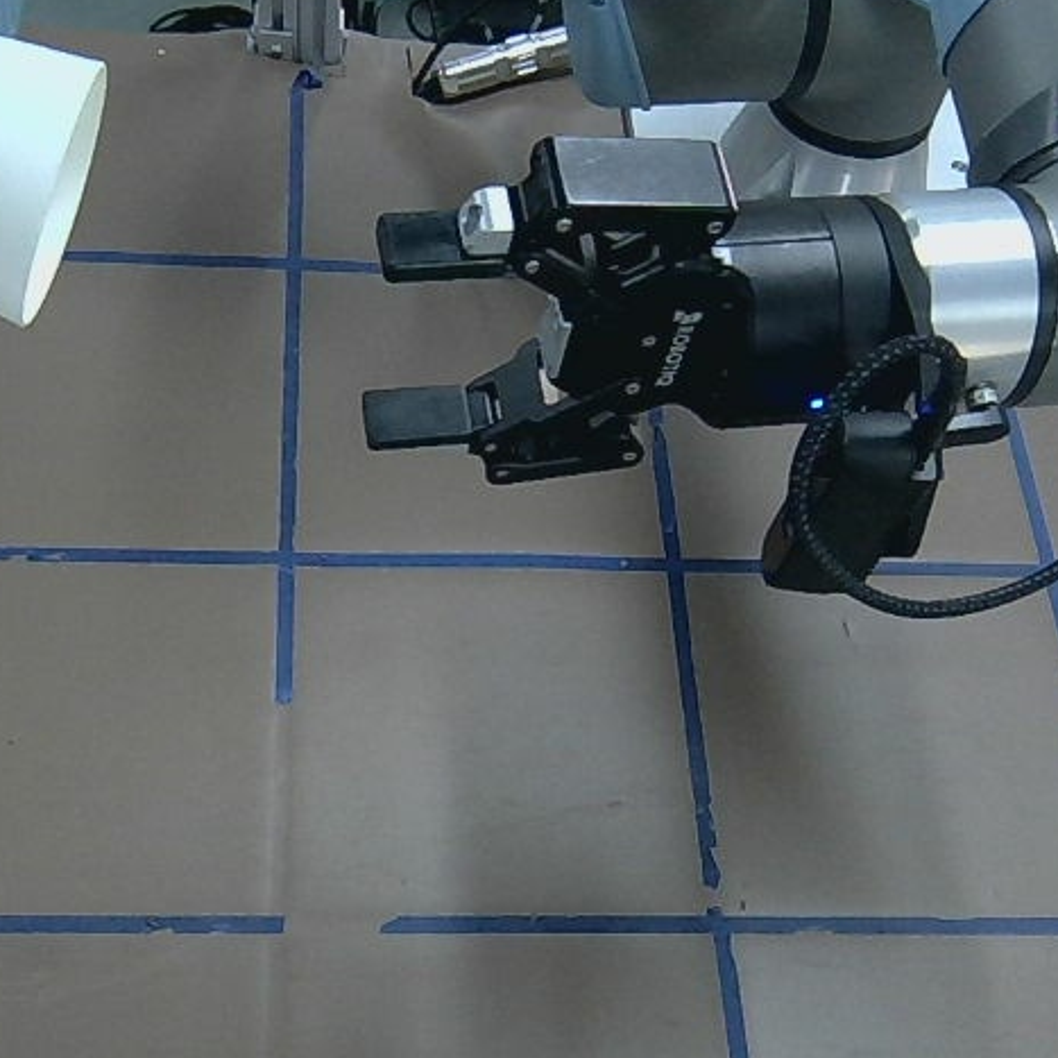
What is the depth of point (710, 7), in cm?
92.0
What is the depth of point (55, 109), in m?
0.432
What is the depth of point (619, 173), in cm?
46.8
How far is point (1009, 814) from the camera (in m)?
0.906
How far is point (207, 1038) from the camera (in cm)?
82.4
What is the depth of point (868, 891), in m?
0.879
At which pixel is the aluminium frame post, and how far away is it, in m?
(300, 16), 1.161 m
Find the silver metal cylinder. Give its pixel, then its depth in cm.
(524, 57), 118.0 cm
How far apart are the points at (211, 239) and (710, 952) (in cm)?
59.8
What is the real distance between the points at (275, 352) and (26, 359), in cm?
16.4
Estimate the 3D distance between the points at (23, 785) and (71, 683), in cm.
6.8
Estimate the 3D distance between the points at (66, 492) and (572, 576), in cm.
32.0
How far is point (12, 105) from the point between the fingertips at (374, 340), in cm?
14.2
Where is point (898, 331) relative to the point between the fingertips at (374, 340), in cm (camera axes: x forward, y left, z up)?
-0.8, -17.1, 0.1
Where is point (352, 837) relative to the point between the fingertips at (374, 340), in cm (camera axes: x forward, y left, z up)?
35.2, 2.0, -19.8
